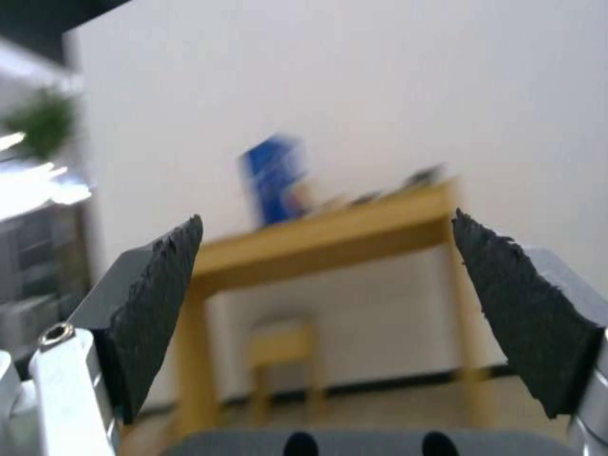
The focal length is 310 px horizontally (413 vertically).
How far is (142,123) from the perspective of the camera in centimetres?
214.6

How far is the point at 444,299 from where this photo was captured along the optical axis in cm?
163.5

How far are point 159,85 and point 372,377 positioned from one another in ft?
6.40

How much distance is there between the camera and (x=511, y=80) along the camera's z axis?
1559 mm

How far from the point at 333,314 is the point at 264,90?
109.5 centimetres

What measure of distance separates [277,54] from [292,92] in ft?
0.66

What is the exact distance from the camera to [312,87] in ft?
5.99

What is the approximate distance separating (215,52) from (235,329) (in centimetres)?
133.0

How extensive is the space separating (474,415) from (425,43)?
1.39m

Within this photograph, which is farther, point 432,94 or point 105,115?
point 105,115

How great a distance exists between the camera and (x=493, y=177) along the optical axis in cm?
159.4

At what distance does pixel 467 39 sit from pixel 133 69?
83.14 inches

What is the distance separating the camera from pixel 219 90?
1982 mm

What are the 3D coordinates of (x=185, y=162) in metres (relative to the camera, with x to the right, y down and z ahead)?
(-0.787, -0.334, 2.075)

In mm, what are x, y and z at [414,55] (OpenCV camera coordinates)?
(601, -705, 1674)

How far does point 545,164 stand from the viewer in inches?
60.19

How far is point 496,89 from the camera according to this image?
1578 mm

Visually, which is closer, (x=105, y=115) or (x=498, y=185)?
(x=498, y=185)

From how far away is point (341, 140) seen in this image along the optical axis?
5.904 feet

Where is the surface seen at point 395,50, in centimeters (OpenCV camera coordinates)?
(50.5, -73.5, 169.9)

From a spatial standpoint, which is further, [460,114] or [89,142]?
[89,142]
